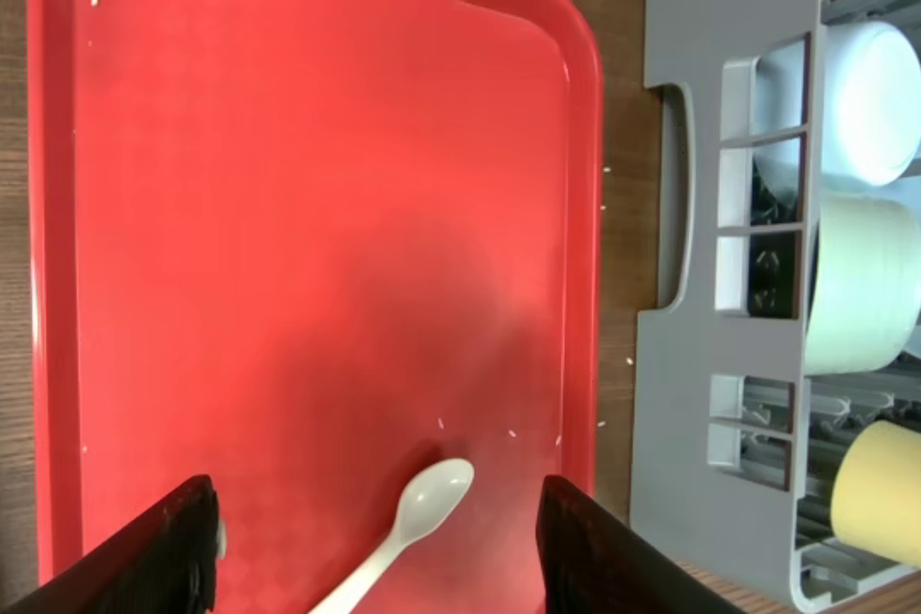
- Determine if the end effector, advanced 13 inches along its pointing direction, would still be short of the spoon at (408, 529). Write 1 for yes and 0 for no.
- 0
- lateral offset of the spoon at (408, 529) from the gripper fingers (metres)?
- 0.014 metres to the right.
